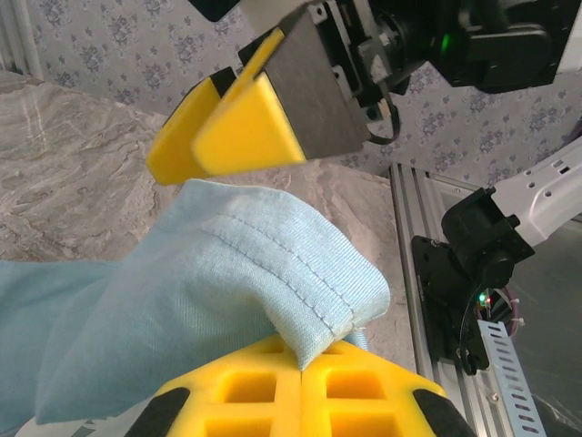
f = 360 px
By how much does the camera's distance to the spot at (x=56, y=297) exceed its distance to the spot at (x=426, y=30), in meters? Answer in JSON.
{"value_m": 0.111}

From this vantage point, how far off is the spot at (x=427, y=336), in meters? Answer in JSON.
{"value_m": 0.420}

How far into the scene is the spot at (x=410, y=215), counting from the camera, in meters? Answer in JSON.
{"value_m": 0.593}

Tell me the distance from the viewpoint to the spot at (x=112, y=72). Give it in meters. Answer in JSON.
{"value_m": 0.661}

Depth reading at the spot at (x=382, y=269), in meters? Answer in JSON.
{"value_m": 0.486}

